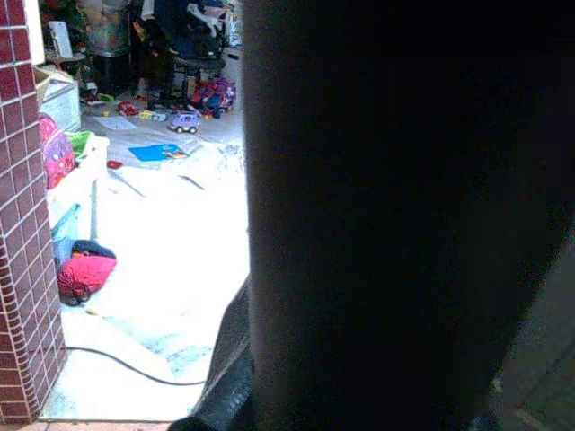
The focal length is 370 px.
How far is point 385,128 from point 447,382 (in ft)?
0.176

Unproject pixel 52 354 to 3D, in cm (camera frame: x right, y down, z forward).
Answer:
(-51.5, 31.5, 80.7)

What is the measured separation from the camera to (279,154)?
0.229ft

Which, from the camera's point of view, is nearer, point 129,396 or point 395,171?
point 395,171

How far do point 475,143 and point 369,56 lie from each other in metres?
0.025

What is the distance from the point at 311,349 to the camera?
0.254ft

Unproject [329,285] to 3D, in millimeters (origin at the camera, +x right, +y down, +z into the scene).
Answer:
(8, 15, 73)

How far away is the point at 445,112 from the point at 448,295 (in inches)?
1.36

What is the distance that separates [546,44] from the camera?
0.202ft

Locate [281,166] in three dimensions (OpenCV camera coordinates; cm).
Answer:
(-0.1, -0.8, 7.0)

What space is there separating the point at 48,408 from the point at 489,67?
3.342 ft

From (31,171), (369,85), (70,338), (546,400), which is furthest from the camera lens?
(70,338)

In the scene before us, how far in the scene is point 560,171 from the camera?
0.067 meters

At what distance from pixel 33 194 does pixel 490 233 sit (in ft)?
2.406

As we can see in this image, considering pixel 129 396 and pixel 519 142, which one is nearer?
pixel 519 142

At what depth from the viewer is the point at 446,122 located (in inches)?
2.60

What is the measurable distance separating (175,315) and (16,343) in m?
0.464

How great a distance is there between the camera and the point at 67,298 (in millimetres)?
1031

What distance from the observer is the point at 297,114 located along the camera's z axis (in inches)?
2.69

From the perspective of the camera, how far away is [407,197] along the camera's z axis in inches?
2.67

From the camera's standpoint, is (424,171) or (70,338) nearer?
(424,171)

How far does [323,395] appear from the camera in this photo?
0.080 m

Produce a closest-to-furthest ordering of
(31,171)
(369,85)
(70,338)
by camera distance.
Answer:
1. (369,85)
2. (31,171)
3. (70,338)
